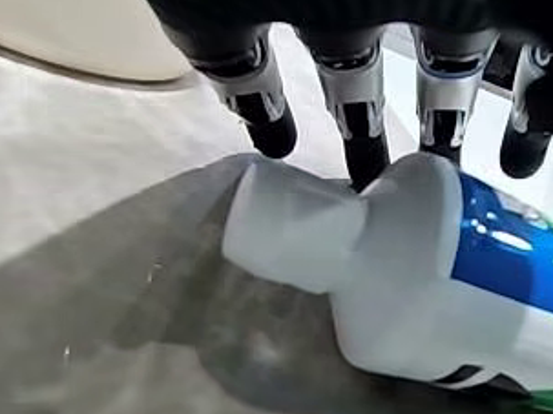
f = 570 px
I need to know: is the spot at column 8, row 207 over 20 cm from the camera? nope
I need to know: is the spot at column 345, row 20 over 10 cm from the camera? nope
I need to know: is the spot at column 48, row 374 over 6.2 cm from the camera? yep
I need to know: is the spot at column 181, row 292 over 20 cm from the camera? nope
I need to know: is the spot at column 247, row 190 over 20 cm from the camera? nope
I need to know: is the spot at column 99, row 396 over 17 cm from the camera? nope
